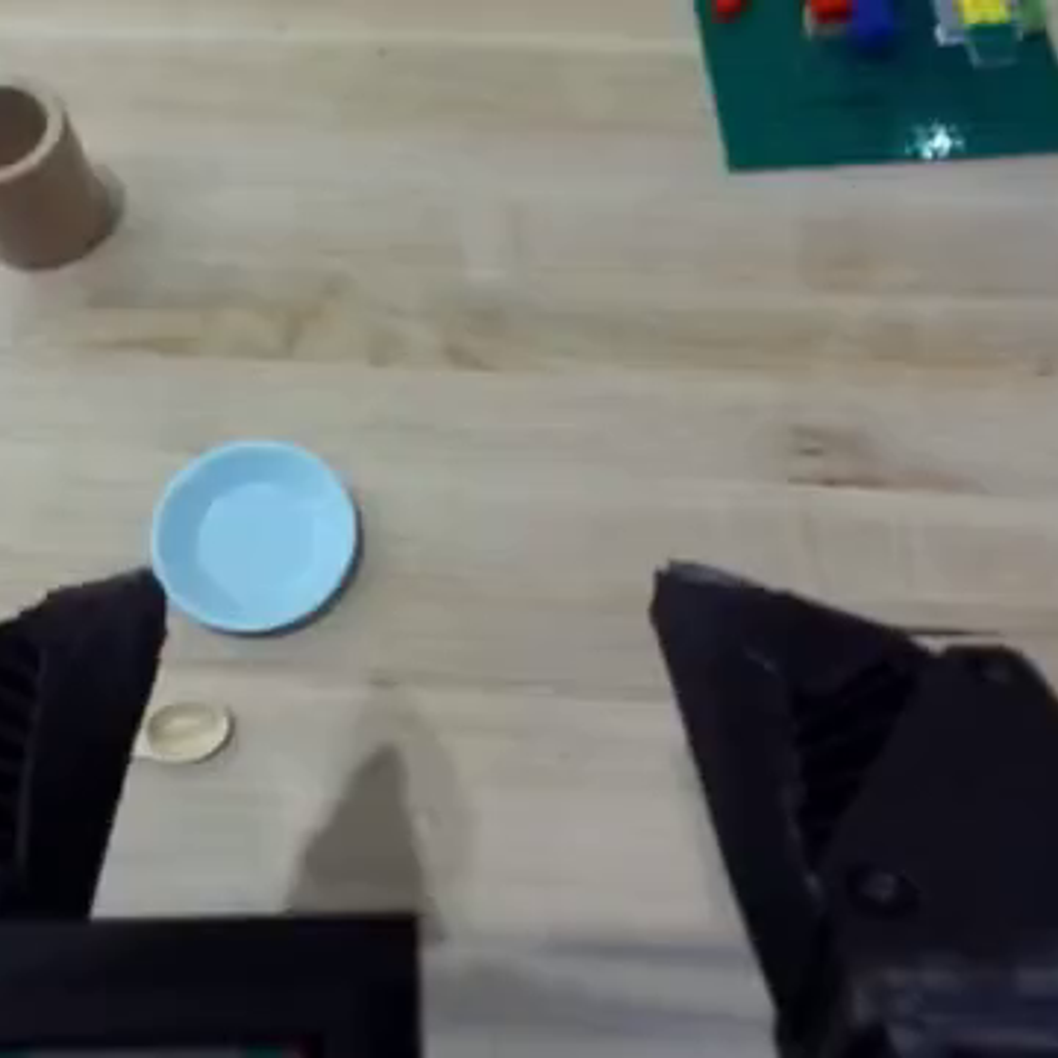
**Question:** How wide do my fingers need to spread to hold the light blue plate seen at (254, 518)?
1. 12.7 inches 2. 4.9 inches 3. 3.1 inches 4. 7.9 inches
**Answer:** 3

